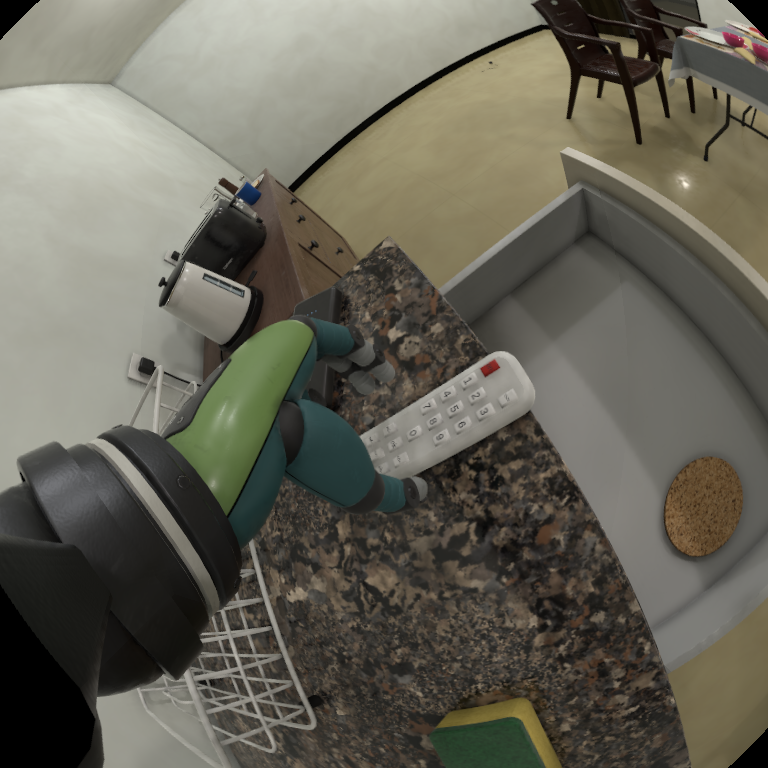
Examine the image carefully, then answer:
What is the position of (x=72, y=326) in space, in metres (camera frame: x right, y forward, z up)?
(-0.744, 0.466, 0.137)

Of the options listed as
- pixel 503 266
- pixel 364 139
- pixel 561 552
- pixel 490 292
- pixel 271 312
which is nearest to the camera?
pixel 561 552

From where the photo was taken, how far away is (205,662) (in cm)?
28.9

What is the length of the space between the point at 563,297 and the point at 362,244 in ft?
5.937

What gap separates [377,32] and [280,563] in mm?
4239

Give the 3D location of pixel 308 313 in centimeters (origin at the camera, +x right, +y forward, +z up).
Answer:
(-8.3, 33.0, 7.8)

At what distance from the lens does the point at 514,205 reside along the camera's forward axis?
4.321 ft

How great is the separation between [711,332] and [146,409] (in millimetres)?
978

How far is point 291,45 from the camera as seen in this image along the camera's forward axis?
5.519 ft

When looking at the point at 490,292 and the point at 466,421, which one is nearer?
the point at 466,421

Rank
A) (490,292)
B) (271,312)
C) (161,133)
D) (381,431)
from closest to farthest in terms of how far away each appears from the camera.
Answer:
1. (381,431)
2. (490,292)
3. (271,312)
4. (161,133)

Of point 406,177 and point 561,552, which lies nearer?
point 561,552

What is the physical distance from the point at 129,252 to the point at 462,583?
48.83 inches

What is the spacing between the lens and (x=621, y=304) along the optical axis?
0.281 meters

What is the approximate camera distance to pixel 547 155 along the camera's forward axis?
50.32 inches

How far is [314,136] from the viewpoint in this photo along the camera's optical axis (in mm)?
2657

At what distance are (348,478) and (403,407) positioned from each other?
139 mm

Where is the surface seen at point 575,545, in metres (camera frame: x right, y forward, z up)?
(0.112, 0.141, -0.095)

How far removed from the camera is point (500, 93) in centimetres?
170.3

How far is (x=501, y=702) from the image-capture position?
116mm

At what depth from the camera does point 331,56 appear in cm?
192.0

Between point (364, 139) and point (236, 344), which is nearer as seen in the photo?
point (236, 344)

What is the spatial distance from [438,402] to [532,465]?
75 millimetres
